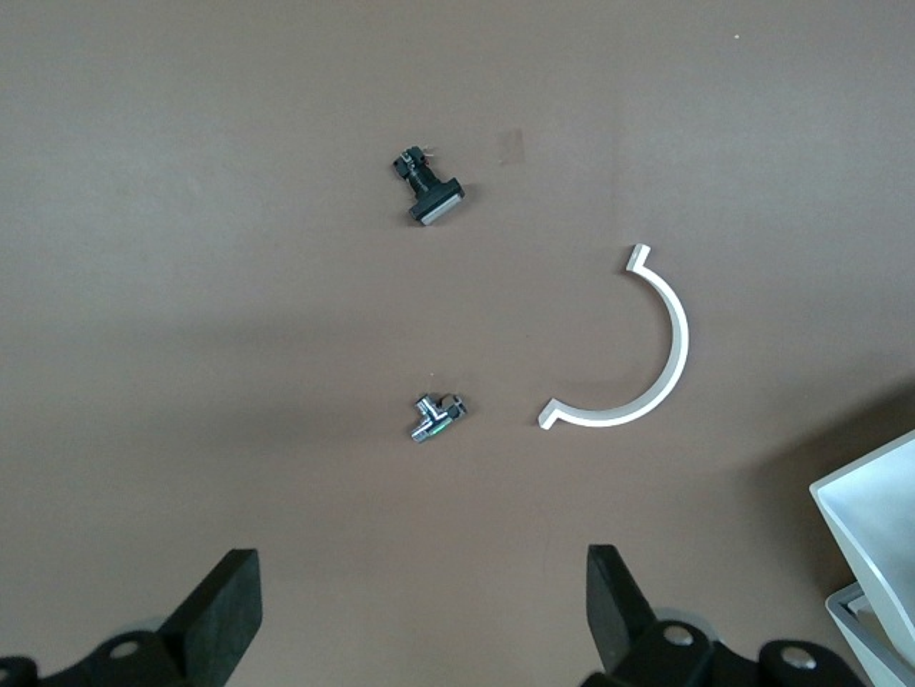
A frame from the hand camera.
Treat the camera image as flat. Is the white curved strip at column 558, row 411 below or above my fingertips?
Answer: above
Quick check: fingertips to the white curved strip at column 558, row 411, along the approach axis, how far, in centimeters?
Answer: 37.2 cm
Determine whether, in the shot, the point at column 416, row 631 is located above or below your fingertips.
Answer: below
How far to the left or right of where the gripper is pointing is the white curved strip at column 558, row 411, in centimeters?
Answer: 10.3 cm to the right
